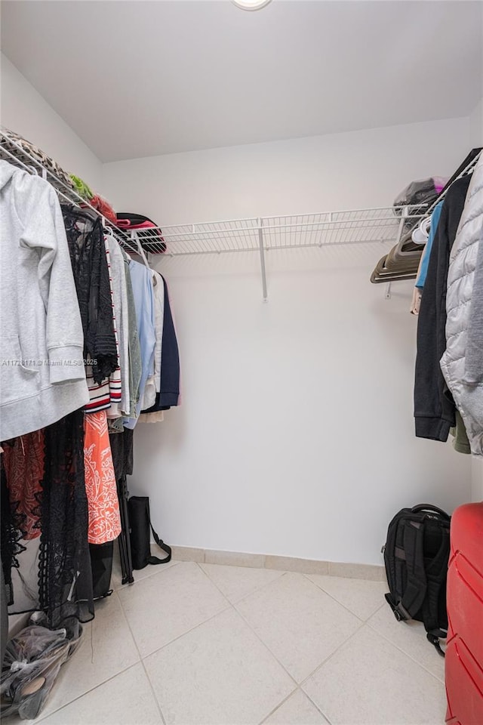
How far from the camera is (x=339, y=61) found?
3.90 feet

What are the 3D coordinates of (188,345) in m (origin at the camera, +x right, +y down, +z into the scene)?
(-0.32, -0.10, 1.69)

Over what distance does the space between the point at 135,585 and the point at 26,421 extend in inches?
51.1

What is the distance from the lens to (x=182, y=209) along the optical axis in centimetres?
167

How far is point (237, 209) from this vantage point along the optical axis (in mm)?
1622

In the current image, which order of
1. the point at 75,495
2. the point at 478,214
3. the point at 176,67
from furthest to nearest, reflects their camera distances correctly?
the point at 176,67, the point at 75,495, the point at 478,214

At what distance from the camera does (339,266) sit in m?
1.55

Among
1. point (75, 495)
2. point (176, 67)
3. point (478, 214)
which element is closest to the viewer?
point (478, 214)

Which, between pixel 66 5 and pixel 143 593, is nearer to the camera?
pixel 66 5

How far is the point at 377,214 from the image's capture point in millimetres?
1493

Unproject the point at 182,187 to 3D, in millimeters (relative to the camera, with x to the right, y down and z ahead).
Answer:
(-350, -1031, 1675)

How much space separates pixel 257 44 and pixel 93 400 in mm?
1504

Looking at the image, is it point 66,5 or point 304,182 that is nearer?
point 66,5

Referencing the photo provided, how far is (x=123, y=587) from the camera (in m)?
1.49

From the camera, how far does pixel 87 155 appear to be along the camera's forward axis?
5.33 ft

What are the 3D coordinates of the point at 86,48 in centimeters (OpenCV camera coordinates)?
(-62, -126, 114)

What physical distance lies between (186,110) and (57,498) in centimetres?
178

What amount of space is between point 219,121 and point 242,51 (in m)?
0.34

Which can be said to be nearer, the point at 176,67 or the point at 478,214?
the point at 478,214

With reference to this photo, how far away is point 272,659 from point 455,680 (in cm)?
62

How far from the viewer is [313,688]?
101cm

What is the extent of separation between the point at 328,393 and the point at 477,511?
800 millimetres

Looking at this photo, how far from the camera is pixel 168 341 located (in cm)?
143
